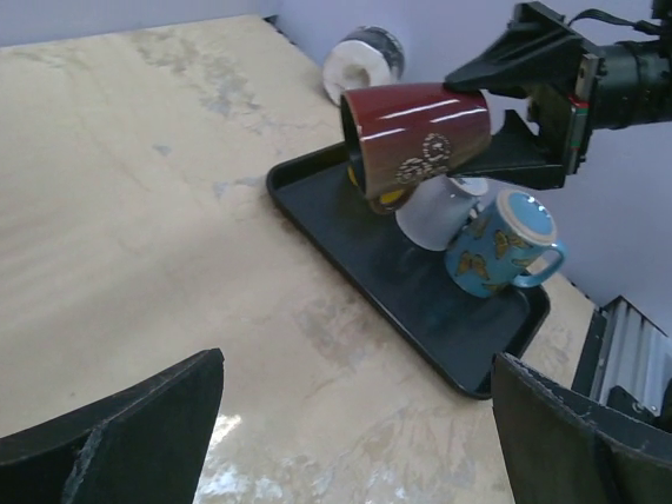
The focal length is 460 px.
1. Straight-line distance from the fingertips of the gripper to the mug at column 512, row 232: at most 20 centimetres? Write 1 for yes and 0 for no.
0
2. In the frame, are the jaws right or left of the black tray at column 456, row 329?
left
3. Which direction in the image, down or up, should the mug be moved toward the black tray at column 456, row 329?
down
